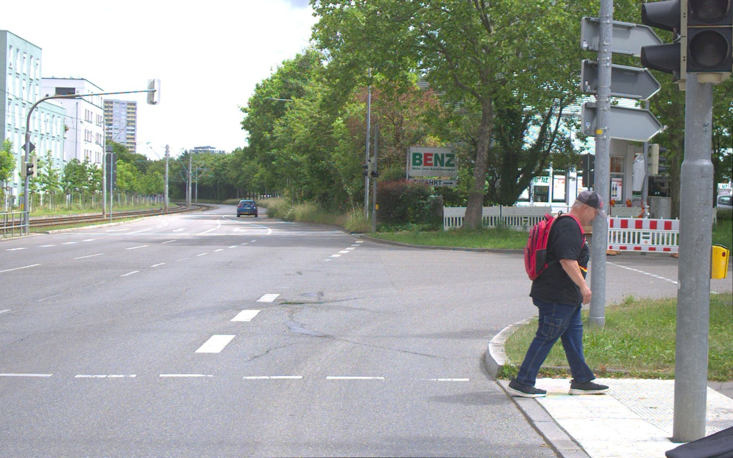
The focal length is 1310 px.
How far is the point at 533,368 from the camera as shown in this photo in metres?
9.86

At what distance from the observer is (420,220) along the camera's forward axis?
54240mm

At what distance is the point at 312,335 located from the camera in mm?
14504

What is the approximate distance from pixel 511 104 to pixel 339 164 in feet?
57.0

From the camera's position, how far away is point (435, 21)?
43078 mm

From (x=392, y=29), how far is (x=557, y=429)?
33.9 meters

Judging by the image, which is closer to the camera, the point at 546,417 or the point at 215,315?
the point at 546,417

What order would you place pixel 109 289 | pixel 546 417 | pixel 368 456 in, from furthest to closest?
pixel 109 289
pixel 546 417
pixel 368 456

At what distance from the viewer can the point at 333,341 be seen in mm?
14008

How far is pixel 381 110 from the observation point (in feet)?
189

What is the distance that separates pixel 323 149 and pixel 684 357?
198ft

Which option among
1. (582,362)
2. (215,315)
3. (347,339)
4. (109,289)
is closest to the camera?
(582,362)

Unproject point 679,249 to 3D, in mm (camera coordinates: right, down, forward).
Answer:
(8724, 694, 36209)

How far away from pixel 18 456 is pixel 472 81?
42.5 meters

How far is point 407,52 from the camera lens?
47.4m

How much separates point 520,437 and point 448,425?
672 millimetres

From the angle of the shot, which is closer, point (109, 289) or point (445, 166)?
point (109, 289)

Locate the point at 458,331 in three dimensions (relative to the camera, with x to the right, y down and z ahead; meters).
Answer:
(1.09, 1.22, 15.13)

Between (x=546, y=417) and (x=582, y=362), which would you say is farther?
(x=582, y=362)

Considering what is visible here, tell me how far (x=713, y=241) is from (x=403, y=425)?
99.7 ft

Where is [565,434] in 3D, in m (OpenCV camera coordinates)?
(1.32, 1.37, 8.58)

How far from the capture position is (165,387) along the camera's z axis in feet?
34.7

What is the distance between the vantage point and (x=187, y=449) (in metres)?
8.04
